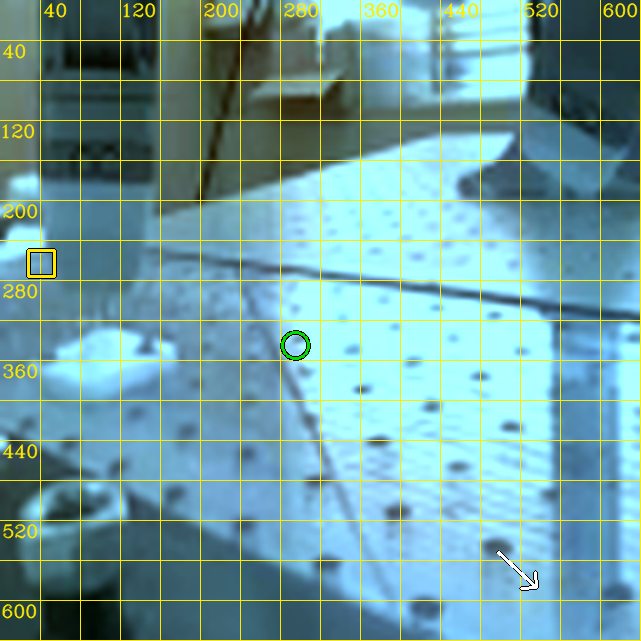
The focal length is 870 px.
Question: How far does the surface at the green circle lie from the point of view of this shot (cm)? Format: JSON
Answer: {"answer_cm": 31.2}

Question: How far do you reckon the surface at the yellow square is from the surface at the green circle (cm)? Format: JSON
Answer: {"answer_cm": 23.6}

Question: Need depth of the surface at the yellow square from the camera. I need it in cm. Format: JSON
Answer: {"answer_cm": 49.0}

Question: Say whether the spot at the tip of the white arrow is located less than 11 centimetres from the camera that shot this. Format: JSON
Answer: {"answer": false}

